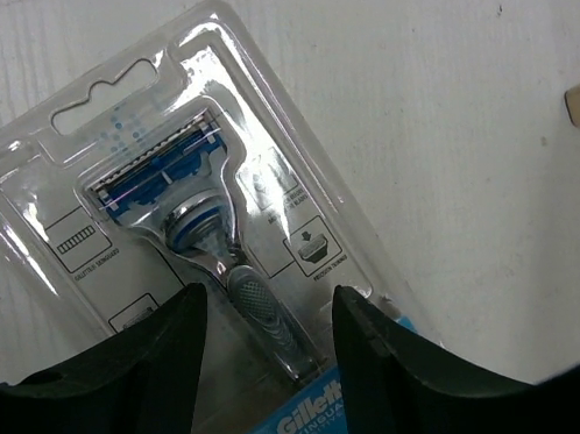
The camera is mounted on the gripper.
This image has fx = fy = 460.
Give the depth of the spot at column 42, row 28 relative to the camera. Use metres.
0.138 m
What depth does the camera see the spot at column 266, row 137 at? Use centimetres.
15.7 cm
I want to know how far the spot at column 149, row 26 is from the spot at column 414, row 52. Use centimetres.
9.2 cm
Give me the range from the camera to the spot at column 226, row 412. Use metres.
0.157 m
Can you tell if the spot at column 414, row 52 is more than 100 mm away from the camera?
yes
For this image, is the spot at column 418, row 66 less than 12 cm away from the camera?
no
